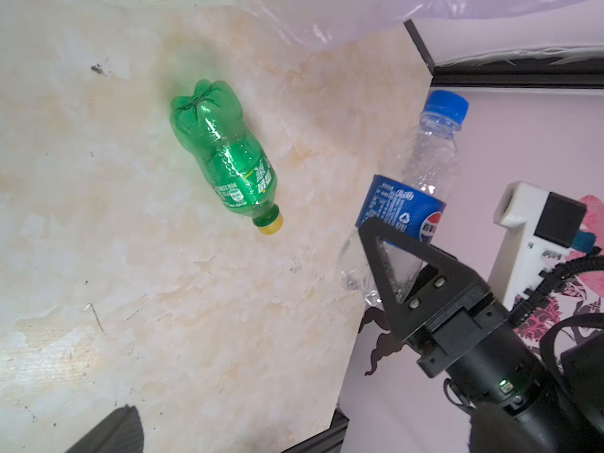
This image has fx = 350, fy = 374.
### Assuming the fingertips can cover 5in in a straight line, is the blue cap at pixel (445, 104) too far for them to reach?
Yes

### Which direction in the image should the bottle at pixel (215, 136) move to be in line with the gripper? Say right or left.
Right

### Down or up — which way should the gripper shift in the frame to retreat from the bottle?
Down

